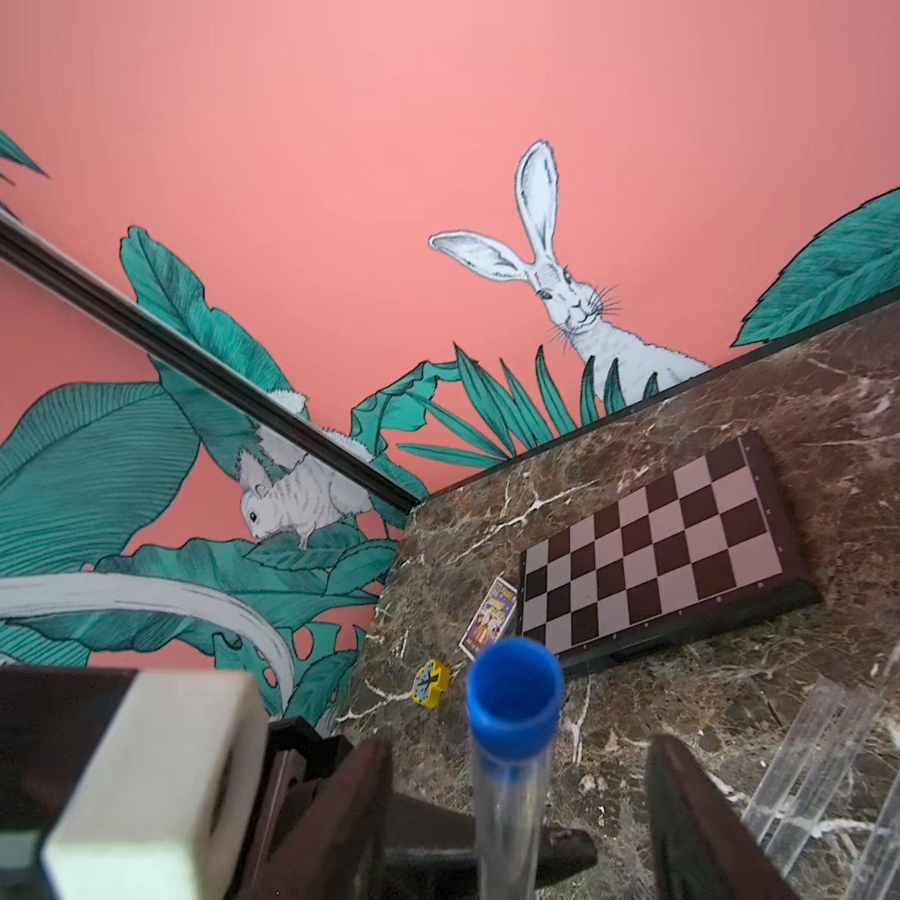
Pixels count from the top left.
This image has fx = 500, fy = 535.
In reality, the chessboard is 14.4cm wide.
